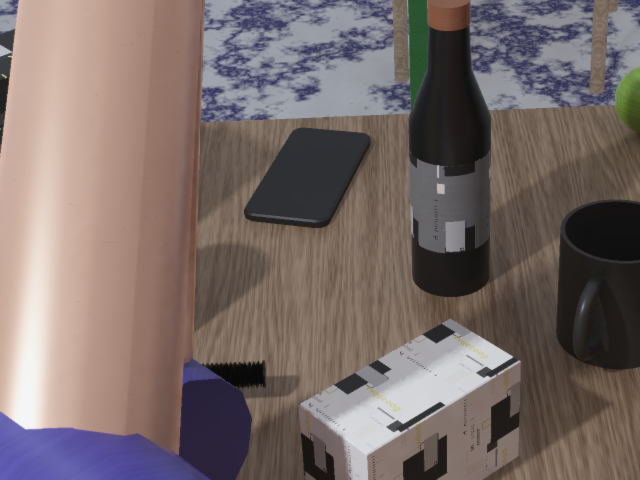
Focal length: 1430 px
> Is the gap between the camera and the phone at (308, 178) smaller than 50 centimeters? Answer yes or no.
No
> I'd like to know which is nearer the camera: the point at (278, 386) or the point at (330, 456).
From the camera's viewpoint, the closer of the point at (278, 386) and the point at (330, 456) is the point at (330, 456).
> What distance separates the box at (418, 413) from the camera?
Looking through the camera, the box at (418, 413) is about 86 centimeters away.
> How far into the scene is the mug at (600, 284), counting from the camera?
The camera sees the mug at (600, 284) at a depth of 96 centimeters.
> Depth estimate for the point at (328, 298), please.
From the lens, the point at (328, 298) is about 110 centimeters away.
